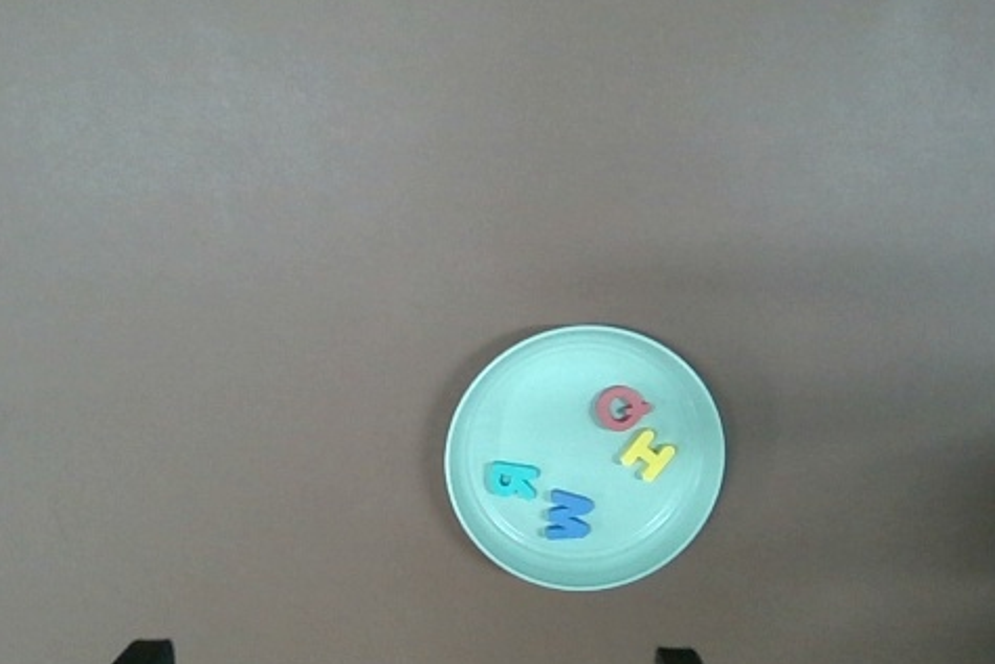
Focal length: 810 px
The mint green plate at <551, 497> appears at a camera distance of 60.9 cm.
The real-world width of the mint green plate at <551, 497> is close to 20.0 cm.
